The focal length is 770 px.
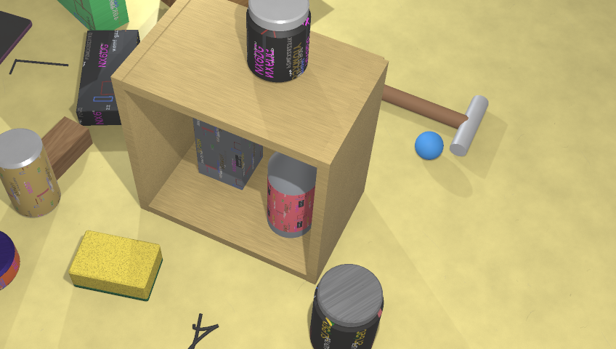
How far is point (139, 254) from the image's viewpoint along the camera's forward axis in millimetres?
997

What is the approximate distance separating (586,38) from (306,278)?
68.8cm

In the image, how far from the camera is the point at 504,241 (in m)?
1.082

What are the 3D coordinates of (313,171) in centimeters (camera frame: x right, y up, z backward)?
(0.7, 0.4, -96.0)

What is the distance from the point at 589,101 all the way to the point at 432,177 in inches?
12.48

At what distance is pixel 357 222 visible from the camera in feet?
3.571

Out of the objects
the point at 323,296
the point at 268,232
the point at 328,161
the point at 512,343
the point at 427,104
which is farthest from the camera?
the point at 427,104

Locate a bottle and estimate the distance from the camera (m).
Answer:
(290, 195), 0.969 m

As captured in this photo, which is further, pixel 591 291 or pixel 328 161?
pixel 591 291

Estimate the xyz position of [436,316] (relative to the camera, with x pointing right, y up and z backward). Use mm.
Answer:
(168, -187, -1009)

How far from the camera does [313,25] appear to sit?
1.319 metres

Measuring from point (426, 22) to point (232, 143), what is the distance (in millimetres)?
499

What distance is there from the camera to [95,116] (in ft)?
3.774

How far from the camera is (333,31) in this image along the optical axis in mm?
1313

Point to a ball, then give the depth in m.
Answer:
(428, 145), 1.129 m

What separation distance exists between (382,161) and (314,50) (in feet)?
0.973

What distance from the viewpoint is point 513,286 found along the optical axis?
1041 mm

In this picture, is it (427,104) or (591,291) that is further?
(427,104)

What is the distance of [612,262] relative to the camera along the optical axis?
107.1 cm
